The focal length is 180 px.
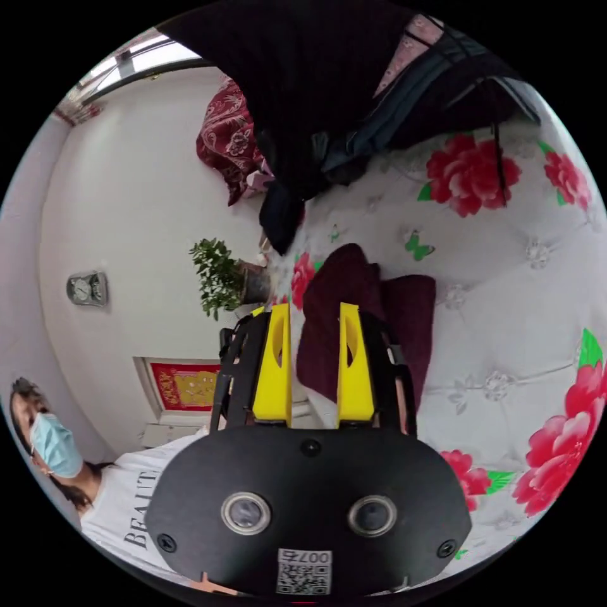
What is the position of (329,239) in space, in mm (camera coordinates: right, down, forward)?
(65, -192, 465)

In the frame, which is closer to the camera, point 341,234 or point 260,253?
point 341,234

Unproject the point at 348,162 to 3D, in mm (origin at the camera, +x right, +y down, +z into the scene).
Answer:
(94, -325, 309)

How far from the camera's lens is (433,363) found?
0.20 metres

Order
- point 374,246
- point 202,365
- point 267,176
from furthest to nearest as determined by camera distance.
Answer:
point 202,365 > point 267,176 > point 374,246

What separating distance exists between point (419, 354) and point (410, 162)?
323 millimetres

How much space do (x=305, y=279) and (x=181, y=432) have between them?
2.17m

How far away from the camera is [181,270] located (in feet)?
3.57

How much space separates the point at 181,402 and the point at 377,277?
217.7cm

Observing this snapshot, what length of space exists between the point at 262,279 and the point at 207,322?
0.70 meters

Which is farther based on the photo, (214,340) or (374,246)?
(214,340)

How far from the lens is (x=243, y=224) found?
1.15m

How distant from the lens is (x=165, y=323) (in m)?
1.16

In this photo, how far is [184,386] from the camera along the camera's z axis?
1482 mm

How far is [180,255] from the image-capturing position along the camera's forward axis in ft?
3.46

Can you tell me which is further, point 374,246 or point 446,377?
point 374,246

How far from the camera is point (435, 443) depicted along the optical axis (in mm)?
164

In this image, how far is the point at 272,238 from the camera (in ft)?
2.52

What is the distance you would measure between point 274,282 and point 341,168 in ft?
2.21

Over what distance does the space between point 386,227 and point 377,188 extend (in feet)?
0.32

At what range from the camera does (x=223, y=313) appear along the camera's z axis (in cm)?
121.7

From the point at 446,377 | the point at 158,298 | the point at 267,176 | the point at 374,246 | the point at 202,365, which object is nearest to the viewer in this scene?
the point at 446,377

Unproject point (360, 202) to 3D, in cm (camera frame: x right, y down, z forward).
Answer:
(12.3, -24.1, 34.9)
